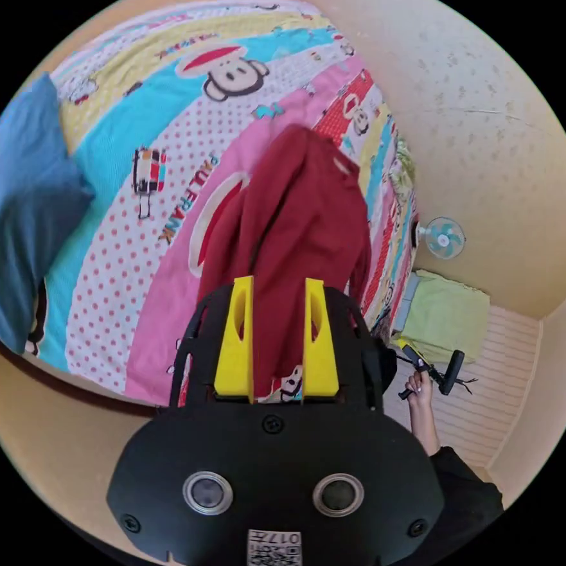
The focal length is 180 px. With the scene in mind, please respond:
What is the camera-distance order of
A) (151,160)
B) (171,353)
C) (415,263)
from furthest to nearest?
(415,263) > (171,353) > (151,160)

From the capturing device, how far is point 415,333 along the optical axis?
5.978ft

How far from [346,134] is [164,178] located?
586mm

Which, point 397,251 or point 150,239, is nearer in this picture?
point 150,239

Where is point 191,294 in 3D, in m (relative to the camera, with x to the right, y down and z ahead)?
(-0.155, 0.019, 0.283)

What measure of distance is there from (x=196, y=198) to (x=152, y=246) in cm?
10.5

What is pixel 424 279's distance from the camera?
2001 mm

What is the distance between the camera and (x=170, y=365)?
262mm

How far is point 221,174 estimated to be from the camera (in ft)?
0.905

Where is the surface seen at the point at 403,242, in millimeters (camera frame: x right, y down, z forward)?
(857, -288, 1113)

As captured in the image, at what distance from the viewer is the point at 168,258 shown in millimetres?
249

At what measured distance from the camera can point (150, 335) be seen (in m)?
0.238

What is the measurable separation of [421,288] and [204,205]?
8.495ft

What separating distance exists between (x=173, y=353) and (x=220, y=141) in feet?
1.256

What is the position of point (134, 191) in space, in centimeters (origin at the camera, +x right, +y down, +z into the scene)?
(-21.4, -13.2, 18.9)

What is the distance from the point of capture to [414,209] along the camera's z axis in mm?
1236

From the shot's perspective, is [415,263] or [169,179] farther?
[415,263]

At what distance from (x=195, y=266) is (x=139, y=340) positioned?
0.155 metres

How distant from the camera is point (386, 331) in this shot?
1120mm

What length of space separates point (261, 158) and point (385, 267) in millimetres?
864

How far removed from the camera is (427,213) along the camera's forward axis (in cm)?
128.0

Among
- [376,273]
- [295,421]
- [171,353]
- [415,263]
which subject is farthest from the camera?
[415,263]

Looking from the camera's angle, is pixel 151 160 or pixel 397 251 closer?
pixel 151 160
